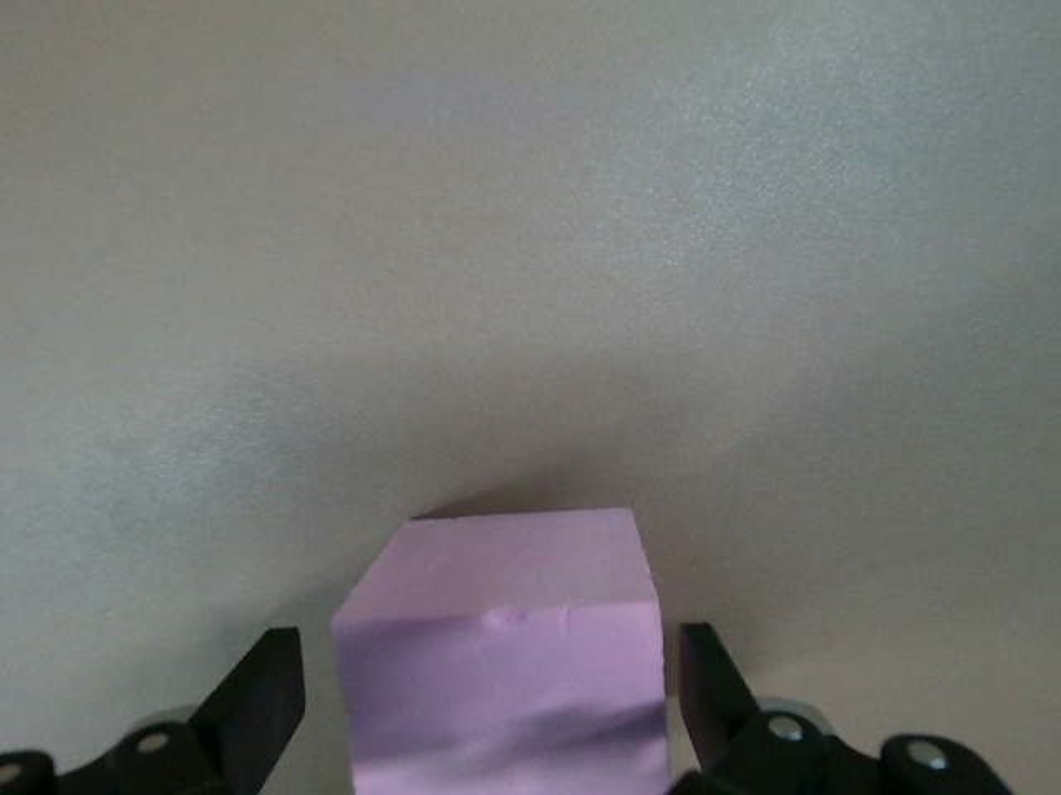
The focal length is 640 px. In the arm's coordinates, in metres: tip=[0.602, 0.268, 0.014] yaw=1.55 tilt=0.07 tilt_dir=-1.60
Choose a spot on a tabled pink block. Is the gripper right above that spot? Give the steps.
Tabled pink block: pixel (506, 663)
Spot straight below the gripper: (492, 633)
Offset right in the picture ≈ 0.009 m
Offset up in the picture ≈ 0.018 m (measured parallel to the ground, though from here the point appears below the landing spot)
Picture right, in the arm's axes = (cos(yaw), sin(yaw)) = (cos(1.55), sin(1.55)) = (0.021, 1.000)
Picture up, in the arm's axes = (-sin(yaw), cos(yaw)) = (-1.000, 0.021)
Move = offset right × picture right + offset up × picture up = 0.009 × (0.021, 1.000) + 0.018 × (-1.000, 0.021) = (-0.018, 0.009) m
New position = tip + move = (0.602, 0.268) + (-0.018, 0.009) = (0.584, 0.277) m
Length of the move = √((-0.018)² + 0.009²) = 0.02012 m
Lined up (within 0.02 m)? 0.02012 ≥ 0.02, so no
